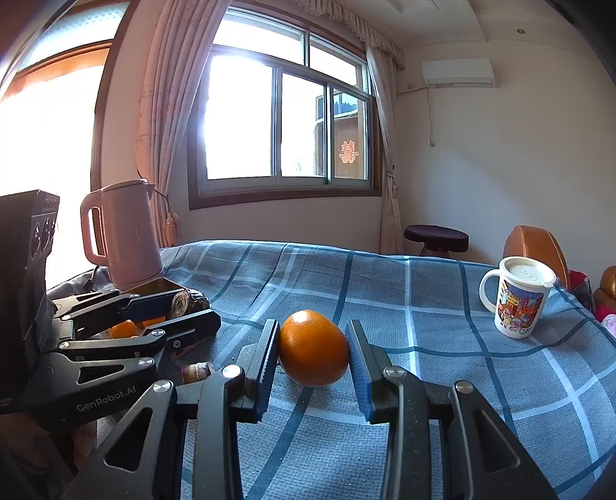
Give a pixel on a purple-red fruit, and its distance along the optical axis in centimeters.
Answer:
I don't see a purple-red fruit.
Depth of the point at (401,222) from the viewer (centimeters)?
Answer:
About 243.7 centimetres from the camera.
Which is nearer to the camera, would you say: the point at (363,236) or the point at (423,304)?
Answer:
Going with the point at (423,304).
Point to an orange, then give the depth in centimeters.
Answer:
(313,347), 9.9 centimetres
